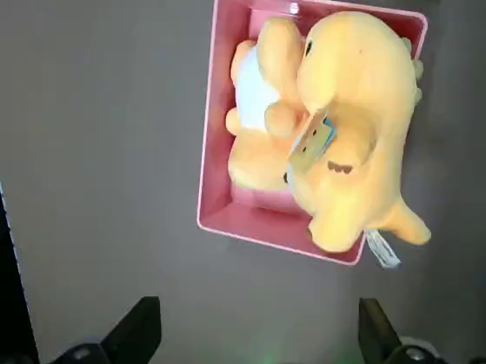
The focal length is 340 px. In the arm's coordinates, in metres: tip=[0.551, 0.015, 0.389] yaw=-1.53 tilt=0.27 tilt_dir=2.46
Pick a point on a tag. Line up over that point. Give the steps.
Tag: at (312, 146)
Where the gripper would land: (309, 182)
Gap right in the image ≈ 0.003 m
Gap up in the image ≈ 0.037 m
Image right, in the arm's axes = (cos(yaw), sin(yaw)) = (cos(-1.53), sin(-1.53)) = (0.041, -0.999)
Image up, in the arm's axes = (-sin(yaw), cos(yaw)) = (0.999, 0.041)
Move = gap right · image right + gap up · image up = 0.003 · (0.041, -0.999) + 0.037 · (0.999, 0.041) = (0.037, -0.001) m
New position = tip + move = (0.551, 0.015) + (0.037, -0.001) = (0.588, 0.014) m
Length of the move = √(0.037² + (-0.001)²) = 0.037 m
Lined up before moving (within 0.02 m)? 0.037 ≥ 0.02, so no
